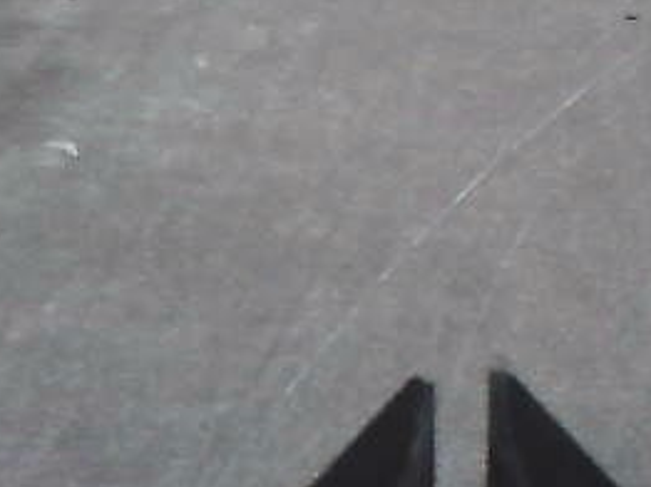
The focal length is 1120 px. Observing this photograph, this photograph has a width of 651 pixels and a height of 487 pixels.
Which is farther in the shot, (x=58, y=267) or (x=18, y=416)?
(x=58, y=267)

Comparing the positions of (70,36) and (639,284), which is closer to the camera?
(639,284)

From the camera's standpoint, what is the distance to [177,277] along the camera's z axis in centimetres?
31.9

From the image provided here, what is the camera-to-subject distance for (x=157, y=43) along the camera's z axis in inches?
16.65

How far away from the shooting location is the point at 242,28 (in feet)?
1.41

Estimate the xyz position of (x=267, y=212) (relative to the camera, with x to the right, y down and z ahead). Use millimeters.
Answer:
(-17, -9, 340)

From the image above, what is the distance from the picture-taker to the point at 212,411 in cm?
28.1

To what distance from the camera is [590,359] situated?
11.28 inches

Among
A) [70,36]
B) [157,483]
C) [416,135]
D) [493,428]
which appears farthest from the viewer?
[70,36]

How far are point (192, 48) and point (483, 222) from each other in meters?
0.15

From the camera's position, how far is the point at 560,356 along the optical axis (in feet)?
0.94

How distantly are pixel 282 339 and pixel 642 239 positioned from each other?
4.30 inches

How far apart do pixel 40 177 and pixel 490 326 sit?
5.96 inches

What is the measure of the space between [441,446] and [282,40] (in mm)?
202

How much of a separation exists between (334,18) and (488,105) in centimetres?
8.6

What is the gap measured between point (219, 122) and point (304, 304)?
0.10 meters

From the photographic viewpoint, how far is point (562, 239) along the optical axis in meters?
0.32

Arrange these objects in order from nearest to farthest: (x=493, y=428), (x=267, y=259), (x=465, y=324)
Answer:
(x=493, y=428), (x=465, y=324), (x=267, y=259)

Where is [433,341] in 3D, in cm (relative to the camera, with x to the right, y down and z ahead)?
(2.8, 2.6, 29.5)

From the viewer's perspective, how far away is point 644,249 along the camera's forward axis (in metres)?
0.32

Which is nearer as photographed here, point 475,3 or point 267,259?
point 267,259

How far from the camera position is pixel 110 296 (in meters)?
0.31

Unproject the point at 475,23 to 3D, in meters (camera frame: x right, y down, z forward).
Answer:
(0.058, -0.086, 0.427)
